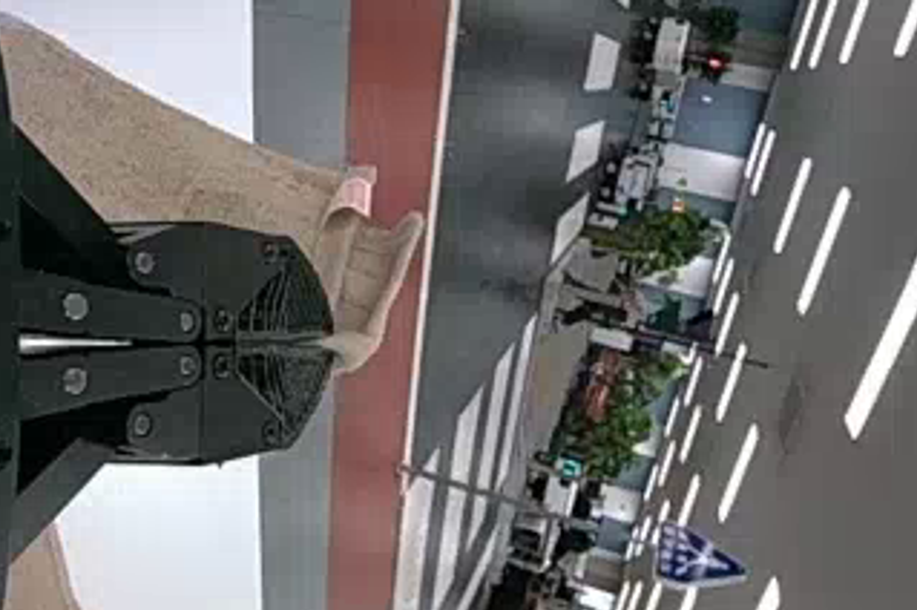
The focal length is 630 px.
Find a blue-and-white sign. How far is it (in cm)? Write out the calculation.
Location: (691, 565)
Opposite edges: (660, 551), (741, 578)
Size in pixels = sqrt((741 - 660)^2 + (578 - 551)^2) = 85 px
Real size: about 44.6 cm
Depth = focal length * real size / size in pixels = 630 * 44.6 / 85 = 330.6 cm
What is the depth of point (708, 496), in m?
8.699
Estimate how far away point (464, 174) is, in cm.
365.2
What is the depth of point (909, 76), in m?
5.103
